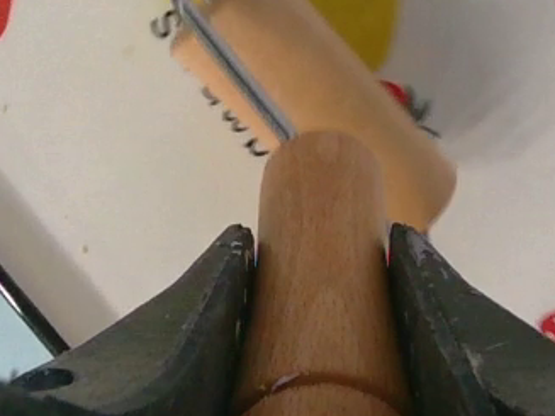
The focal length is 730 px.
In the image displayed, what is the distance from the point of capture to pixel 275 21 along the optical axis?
20.3 centimetres

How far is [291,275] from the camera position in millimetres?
121

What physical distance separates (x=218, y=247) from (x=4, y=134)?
0.563 feet

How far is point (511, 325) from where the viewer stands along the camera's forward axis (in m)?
0.093

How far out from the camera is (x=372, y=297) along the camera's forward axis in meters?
0.119

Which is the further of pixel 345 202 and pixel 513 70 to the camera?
pixel 513 70

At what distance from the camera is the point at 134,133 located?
0.273 metres

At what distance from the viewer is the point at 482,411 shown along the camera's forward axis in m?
0.070

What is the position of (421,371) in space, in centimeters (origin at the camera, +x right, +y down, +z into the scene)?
(1.9, 2.2, 9.8)

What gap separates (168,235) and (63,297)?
4.5 cm

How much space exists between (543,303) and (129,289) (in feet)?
0.522

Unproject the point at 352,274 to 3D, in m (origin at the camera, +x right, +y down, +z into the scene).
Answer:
(0.012, 0.011, 0.121)

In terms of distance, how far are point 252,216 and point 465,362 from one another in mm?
198

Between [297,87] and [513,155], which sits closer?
[297,87]

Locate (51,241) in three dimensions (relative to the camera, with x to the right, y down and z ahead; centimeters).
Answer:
(-8.3, 1.2, 27.7)

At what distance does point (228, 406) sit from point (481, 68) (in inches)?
7.94

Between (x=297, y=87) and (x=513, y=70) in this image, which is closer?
(x=297, y=87)

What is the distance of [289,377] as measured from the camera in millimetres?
104

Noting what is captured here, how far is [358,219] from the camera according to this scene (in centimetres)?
13.1

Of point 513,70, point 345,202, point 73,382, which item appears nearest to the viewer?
point 73,382

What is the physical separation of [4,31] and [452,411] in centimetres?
23.8

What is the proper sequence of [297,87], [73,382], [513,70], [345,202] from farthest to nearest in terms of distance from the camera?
[513,70] → [297,87] → [345,202] → [73,382]

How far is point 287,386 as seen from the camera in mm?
103
